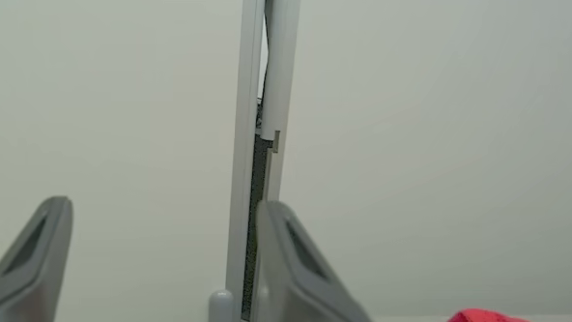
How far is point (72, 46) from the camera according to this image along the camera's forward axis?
599 mm

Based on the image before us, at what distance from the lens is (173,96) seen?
2.172ft

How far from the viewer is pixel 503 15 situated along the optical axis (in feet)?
2.608

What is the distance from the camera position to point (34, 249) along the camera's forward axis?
0.267 ft

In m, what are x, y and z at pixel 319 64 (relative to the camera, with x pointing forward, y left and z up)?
(0.721, -0.043, 0.138)

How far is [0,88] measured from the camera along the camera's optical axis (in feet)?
1.891

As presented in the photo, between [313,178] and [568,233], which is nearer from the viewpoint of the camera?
[313,178]

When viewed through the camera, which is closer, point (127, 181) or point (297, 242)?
point (297, 242)

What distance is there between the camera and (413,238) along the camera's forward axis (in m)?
0.858

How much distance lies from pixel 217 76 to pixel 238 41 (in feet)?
0.183

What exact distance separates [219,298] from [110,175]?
0.274 meters

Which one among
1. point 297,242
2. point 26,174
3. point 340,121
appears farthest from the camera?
point 340,121

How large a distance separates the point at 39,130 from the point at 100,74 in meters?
0.117

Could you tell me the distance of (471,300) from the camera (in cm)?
93.7

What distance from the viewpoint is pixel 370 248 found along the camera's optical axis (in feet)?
2.748

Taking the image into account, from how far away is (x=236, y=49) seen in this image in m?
0.677

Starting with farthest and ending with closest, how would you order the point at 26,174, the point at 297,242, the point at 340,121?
the point at 340,121 > the point at 26,174 > the point at 297,242

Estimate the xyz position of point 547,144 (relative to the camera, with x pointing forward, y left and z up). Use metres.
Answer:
(0.889, -0.418, 0.025)

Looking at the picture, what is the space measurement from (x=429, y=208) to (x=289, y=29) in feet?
1.251

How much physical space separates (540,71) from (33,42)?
763 mm

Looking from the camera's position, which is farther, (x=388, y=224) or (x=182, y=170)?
(x=388, y=224)

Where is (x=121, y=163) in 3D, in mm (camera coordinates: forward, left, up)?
(659, 238, -3)

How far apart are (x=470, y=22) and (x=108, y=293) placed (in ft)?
2.234
